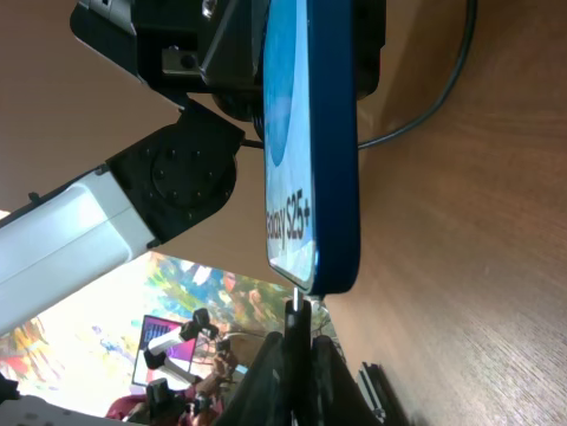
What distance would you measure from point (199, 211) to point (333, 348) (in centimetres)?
16.8

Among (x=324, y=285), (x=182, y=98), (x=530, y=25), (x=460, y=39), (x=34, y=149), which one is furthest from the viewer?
(x=34, y=149)

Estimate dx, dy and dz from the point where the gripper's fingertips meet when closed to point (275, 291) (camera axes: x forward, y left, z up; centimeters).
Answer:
(254.3, 5.4, -50.3)

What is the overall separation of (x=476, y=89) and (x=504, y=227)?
0.677ft

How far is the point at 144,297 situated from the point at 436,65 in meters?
2.416

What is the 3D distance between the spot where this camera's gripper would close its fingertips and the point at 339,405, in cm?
3.5

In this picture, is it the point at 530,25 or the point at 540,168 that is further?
the point at 530,25

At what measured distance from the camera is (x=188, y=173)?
230 millimetres

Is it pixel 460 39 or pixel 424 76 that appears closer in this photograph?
pixel 460 39

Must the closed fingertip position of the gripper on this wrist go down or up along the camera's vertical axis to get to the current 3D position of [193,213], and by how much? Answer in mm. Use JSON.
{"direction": "up", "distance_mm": 34}

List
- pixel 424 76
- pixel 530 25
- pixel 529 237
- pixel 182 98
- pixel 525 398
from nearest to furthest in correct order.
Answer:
1. pixel 182 98
2. pixel 525 398
3. pixel 529 237
4. pixel 530 25
5. pixel 424 76

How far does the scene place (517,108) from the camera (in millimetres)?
374

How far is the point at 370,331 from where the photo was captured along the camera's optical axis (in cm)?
56.8

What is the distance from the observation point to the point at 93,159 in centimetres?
78.2

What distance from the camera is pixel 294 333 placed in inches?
3.47

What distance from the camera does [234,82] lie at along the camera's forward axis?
6.88 inches

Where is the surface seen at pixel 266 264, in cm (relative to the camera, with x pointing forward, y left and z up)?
(83.9, 3.6, -11.2)

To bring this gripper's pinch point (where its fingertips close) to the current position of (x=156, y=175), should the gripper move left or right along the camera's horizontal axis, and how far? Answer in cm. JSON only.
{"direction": "left", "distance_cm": 8.0}

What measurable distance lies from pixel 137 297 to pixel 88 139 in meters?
1.999

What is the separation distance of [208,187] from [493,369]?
280 millimetres

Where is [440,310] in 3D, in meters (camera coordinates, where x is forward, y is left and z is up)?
(0.412, -0.173, -0.107)

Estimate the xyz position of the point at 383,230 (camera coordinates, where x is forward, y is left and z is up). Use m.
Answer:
(0.622, -0.165, -0.028)

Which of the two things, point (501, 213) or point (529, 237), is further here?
point (501, 213)

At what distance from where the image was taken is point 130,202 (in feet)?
0.770

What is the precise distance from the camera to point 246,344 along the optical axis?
236.8 cm

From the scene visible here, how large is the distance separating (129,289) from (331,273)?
2.719 m

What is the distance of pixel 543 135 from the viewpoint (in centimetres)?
33.0
